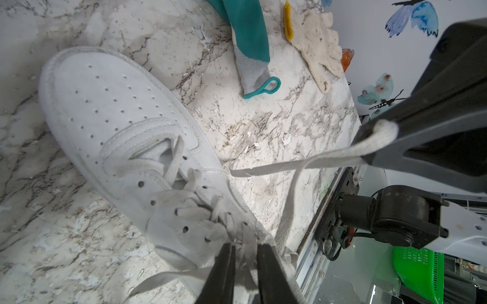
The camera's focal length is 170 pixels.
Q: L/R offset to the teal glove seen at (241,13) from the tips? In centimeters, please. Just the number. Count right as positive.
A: -0.6
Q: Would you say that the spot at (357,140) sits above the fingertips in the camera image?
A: yes
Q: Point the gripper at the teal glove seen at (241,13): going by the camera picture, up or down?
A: up
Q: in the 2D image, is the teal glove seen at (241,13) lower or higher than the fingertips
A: higher
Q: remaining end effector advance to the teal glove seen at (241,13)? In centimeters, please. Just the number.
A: 19.7
